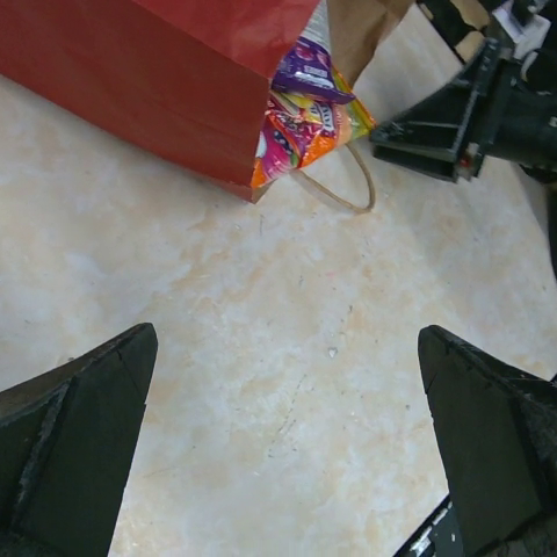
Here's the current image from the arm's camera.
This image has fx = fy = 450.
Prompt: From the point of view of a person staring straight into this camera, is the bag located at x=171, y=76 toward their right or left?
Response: Right

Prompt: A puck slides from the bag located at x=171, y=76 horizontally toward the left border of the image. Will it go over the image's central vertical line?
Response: No

